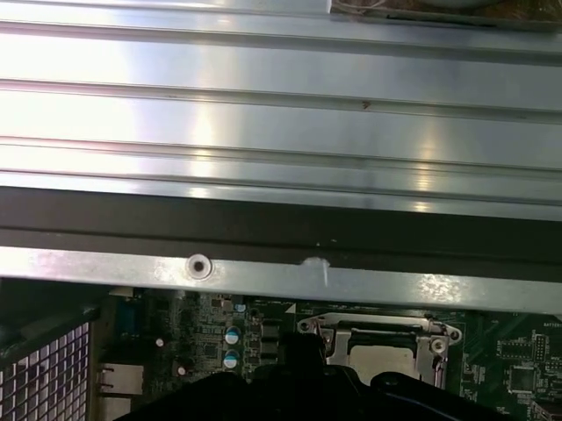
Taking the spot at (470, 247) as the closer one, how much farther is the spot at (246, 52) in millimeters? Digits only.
174
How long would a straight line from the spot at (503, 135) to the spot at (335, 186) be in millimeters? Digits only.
124
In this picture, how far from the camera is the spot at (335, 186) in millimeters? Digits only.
248
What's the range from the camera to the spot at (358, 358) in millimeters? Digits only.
214
